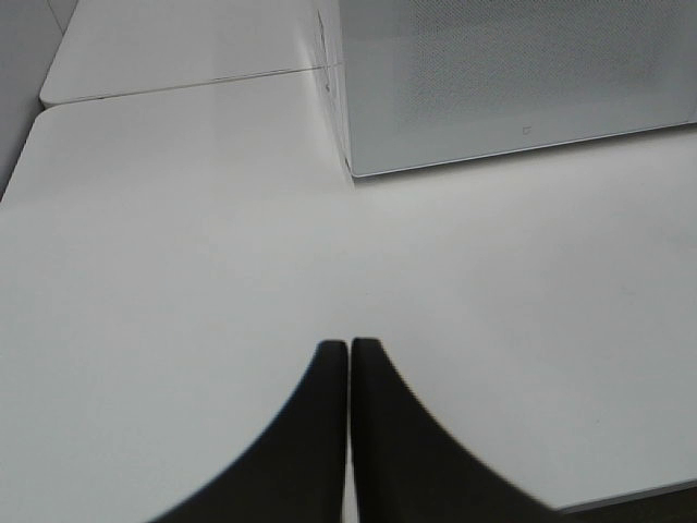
Distance between the surface at [603, 345] and the surface at [212, 254] please
No need to be exact. Reply in plain English.
The distance is about 322 mm.

What's the z-distance of the surface at [212, 254] from the camera? No need to be exact. Reply in plain English.
I'd say 477 mm.

Tell me which of the surface at [566, 287] and the surface at [131, 463] is more distant from the lens. Reply in plain English.
The surface at [566, 287] is more distant.

Between the surface at [603, 345] and the surface at [159, 236], which is nearer the lens? Reply in plain English.
It's the surface at [603, 345].

Distance of the surface at [223, 177] from camera < 1000 mm? Answer yes or no.
Yes

How far back from the lens is the surface at [578, 428]? No need to be exact. Reply in plain English.
I'd say 348 mm.

